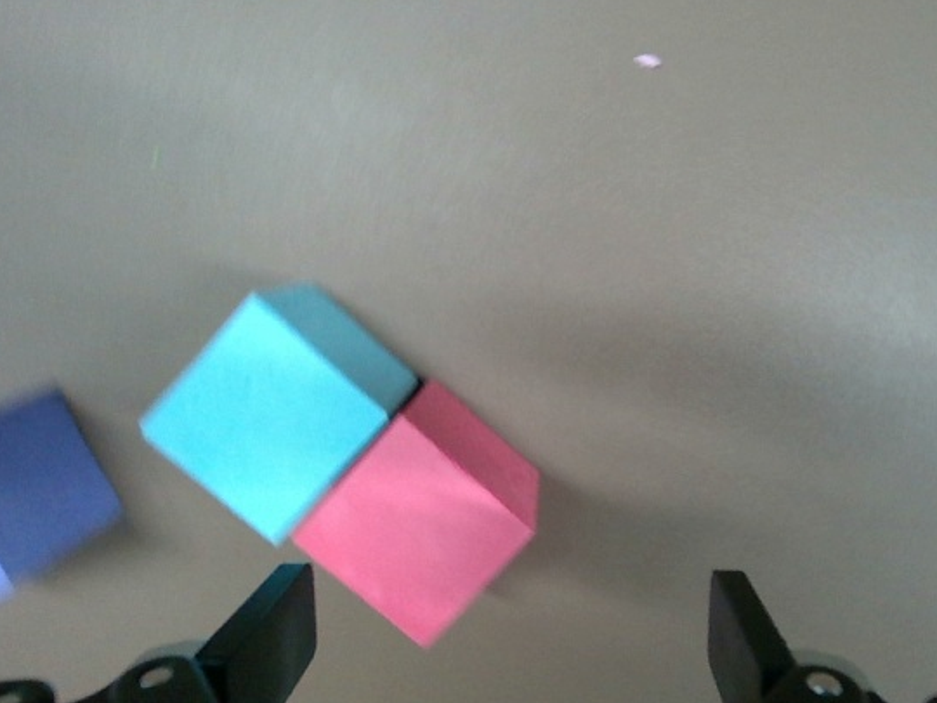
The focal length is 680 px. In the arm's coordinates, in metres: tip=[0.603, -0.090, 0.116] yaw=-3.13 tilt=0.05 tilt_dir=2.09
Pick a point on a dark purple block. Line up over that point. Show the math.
Dark purple block: at (54, 497)
Going straight down, the gripper lands at: (521, 494)
Gap right in the picture ≈ -0.180 m
Gap up in the picture ≈ -0.004 m
Picture right, in the arm's axes = (cos(yaw), sin(yaw)) = (cos(-3.13), sin(-3.13)) = (-1.000, -0.012)
Picture up, in the arm's axes = (-sin(yaw), cos(yaw)) = (0.012, -1.000)
Move = gap right × picture right + gap up × picture up = -0.180 × (-1.000, -0.012) + (-0.004) × (0.012, -1.000) = (0.180, 0.006) m
Target = tip + move = (0.603, -0.090) + (0.180, 0.006) = (0.783, -0.084) m
Length of the move = √(0.180² + 0.006²) = 0.180 m
Lined up to begin with (within 0.02 m)? 0.180 ≥ 0.02, so no
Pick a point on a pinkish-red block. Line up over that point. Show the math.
Pinkish-red block: at (432, 511)
Going straight down, the gripper lands at: (521, 494)
Gap right in the picture ≈ -0.030 m
Gap up in the picture ≈ -0.001 m
Picture right, in the arm's axes = (cos(yaw), sin(yaw)) = (cos(-3.13), sin(-3.13)) = (-1.000, -0.012)
Picture up, in the arm's axes = (-sin(yaw), cos(yaw)) = (0.012, -1.000)
Move = gap right × picture right + gap up × picture up = -0.030 × (-1.000, -0.012) + (-0.001) × (0.012, -1.000) = (0.030, 0.001) m
Target = tip + move = (0.603, -0.090) + (0.030, 0.001) = (0.633, -0.089) m
Length of the move = √(0.030² + 0.001²) = 0.030 m
Lined up to begin with (within 0.02 m)? 0.030 ≥ 0.02, so no
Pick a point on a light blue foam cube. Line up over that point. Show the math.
Light blue foam cube: at (294, 389)
Going straight down, the gripper lands at: (521, 494)
Gap right in the picture ≈ -0.074 m
Gap up in the picture ≈ 0.043 m
Picture right, in the arm's axes = (cos(yaw), sin(yaw)) = (cos(-3.13), sin(-3.13)) = (-1.000, -0.012)
Picture up, in the arm's axes = (-sin(yaw), cos(yaw)) = (0.012, -1.000)
Move = gap right × picture right + gap up × picture up = -0.074 × (-1.000, -0.012) + 0.043 × (0.012, -1.000) = (0.075, -0.042) m
Target = tip + move = (0.603, -0.090) + (0.075, -0.042) = (0.678, -0.132) m
Length of the move = √(0.075² + (-0.042)²) = 0.086 m
Lined up to begin with (within 0.02 m)? 0.086 ≥ 0.02, so no
